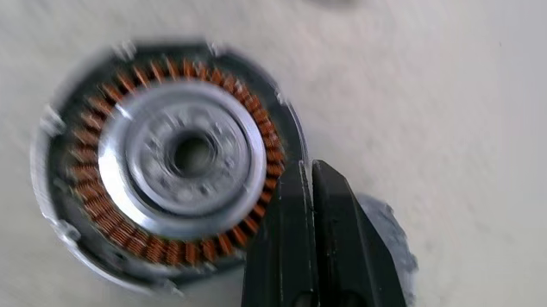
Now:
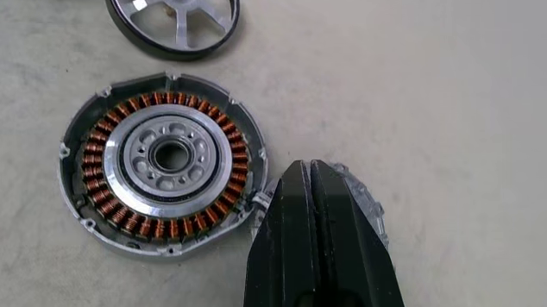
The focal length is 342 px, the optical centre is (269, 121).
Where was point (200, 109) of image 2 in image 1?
[237, 96]
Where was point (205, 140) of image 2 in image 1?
[237, 139]
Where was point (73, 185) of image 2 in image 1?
[57, 164]
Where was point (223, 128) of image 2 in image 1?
[261, 128]
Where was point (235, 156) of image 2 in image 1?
[268, 169]
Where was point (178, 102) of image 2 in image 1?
[211, 79]
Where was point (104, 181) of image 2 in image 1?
[97, 172]
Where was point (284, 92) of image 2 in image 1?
[335, 92]
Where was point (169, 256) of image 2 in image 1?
[162, 292]
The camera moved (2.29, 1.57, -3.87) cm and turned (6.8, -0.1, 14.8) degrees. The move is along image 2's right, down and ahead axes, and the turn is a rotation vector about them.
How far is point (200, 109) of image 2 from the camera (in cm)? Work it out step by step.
In image 1: (237, 96)
Lens distortion: small
Without the rotation = (237, 96) rotated by (-6.8, 0.1, -14.8) degrees = (237, 145)
Parallax in x = 237 − 200 = 37 px
Pixels from centre = 237 − 269 = -32 px
Depth = (focal length × move right − pixels from centre × move ahead) / parallax = (342 × 2.29 − (-32) × (-3.87)) / 37 = (783.18 − 123.84) / 37 = 659.34 / 37 = 17.8 cm
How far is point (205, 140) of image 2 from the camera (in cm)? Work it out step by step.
In image 1: (237, 139)
Lens distortion: small
Without the rotation = (237, 139) rotated by (-6.8, 0.1, -14.8) degrees = (248, 187)
Parallax in y = 187 − 140 = 47 px
Pixels from centre = 187 − 121 = 66 px
Depth = (focal length × move down − pixels from centre × move ahead) / parallax = (342 × 1.57 − 66 × (-3.87)) / 47 = (536.94 − (-255.42)) / 47 = 792.36 / 47 = 16.9 cm
